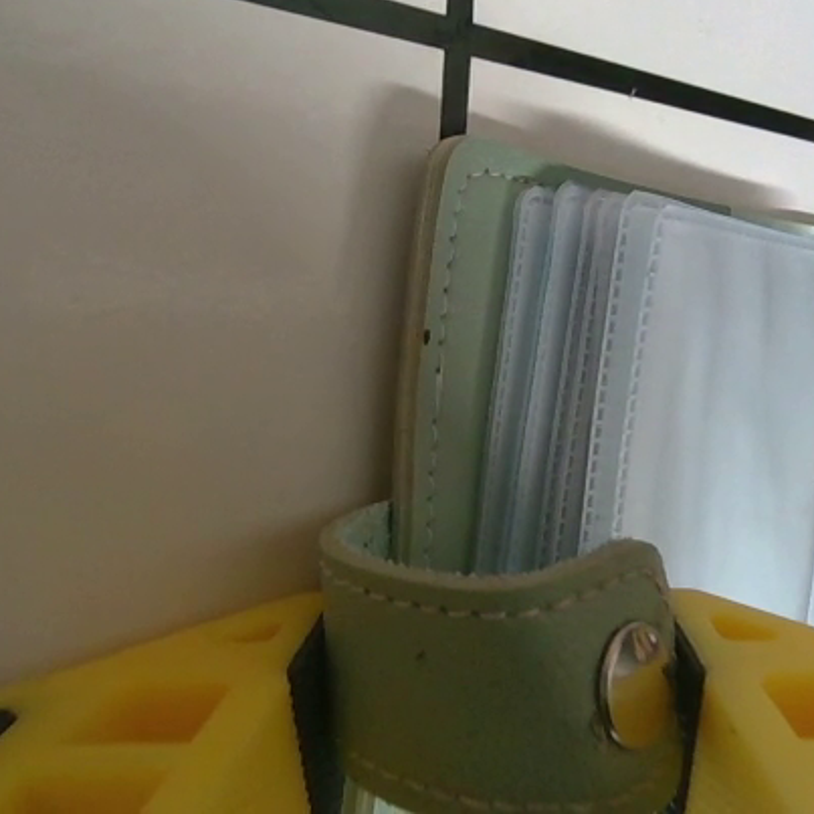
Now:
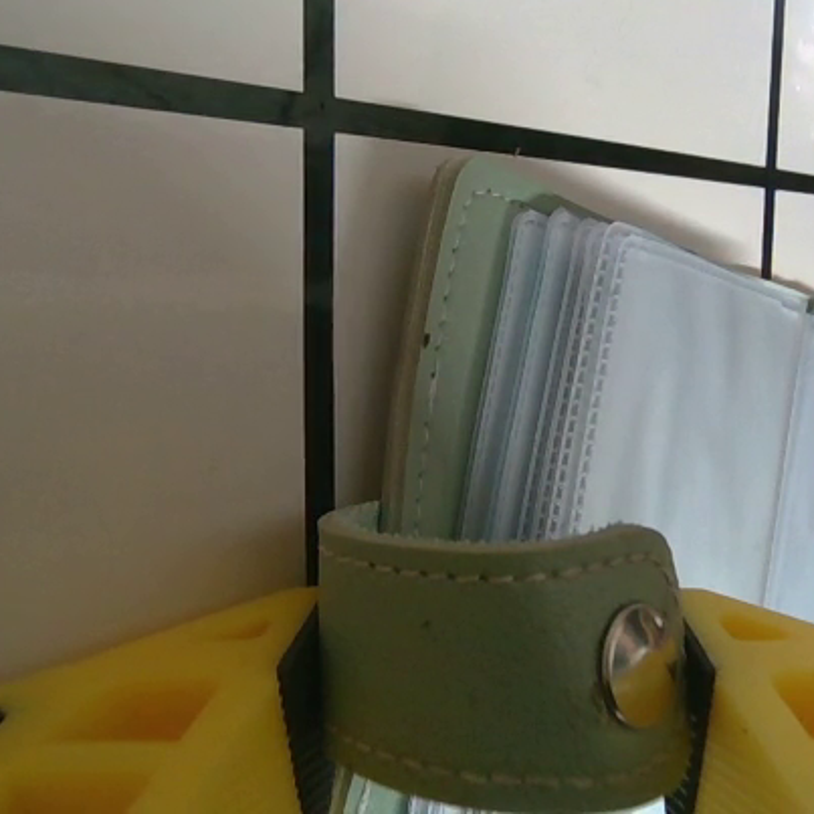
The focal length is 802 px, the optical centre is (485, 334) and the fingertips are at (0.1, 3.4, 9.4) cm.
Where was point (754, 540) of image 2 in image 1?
[801, 507]
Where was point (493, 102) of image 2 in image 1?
[614, 41]
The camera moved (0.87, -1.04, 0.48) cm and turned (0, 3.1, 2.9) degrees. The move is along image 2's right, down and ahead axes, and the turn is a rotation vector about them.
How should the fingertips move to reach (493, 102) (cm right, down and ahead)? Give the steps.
Same point in image 1: (614, 41)
Lens distortion: small
Corrected for the turn = (614, 41) rotated by (0, -3.1, -2.9) degrees = (555, 38)
Parallax in y = 38 − 102 = -64 px
Pixels from centre = 38 − 334 = -296 px
Depth = (focal length × move down − pixels from centre × move ahead) ÷ parallax = (802 × (-1.04) − (-296) × 0.48) ÷ (-64) = (-834.08 − (-142.08)) ÷ (-64) = -692 ÷ (-64) = 10.8 cm
Right of the camera = (x − centre x) × depth ÷ focal length = (493 − 485) × 10.8 ÷ 802 = 0.1 cm
Down from the camera = (y − centre y) × depth ÷ focal length = (102 − 334) × 10.8 ÷ 802 = -3.1 cm
Offset = (right, down, depth) − fingertips = (0.1, -3.1, 10.8) − (0.1, 3.4, 9.4) = (0.0, -6.5, 1.4) cm
Would closing now pinch that exact spot? no
